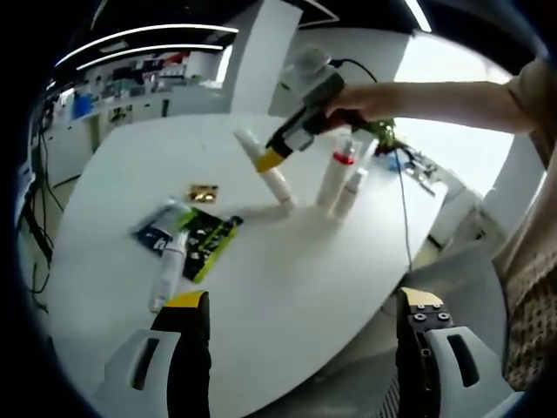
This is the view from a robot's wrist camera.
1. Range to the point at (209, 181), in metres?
roughly 0.369 m
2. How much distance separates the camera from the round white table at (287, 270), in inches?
roughly 10.0 in
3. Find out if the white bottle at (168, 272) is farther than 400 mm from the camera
no
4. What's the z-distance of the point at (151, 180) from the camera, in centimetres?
roughly 31.4 cm
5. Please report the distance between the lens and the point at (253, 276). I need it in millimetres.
roughly 232 mm
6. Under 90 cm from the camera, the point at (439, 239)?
no
